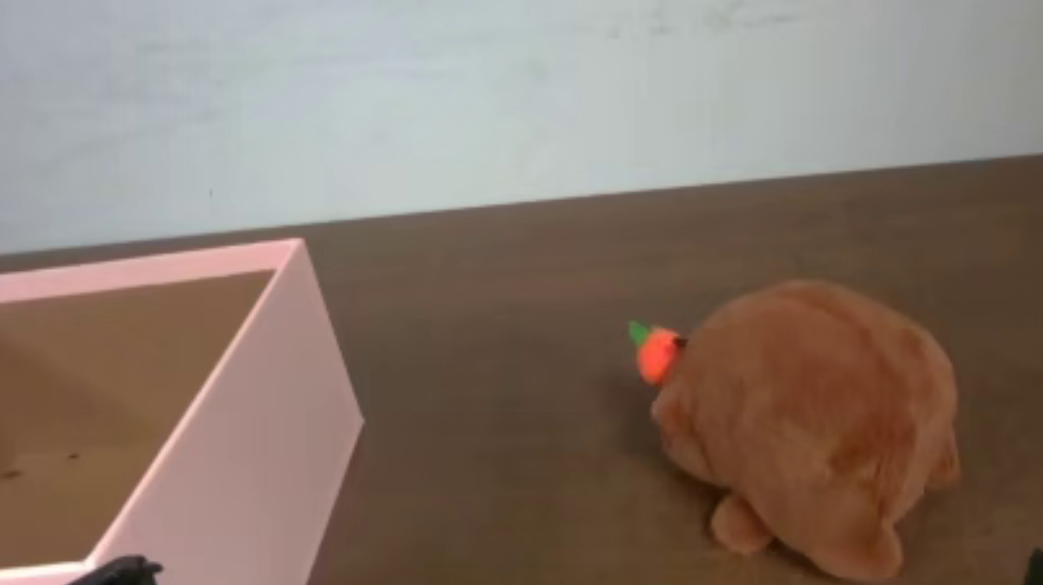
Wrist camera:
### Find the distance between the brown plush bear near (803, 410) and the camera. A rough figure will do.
In camera coordinates, the brown plush bear near (803, 410) has a depth of 0.28 metres.

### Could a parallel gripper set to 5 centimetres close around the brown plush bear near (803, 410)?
no

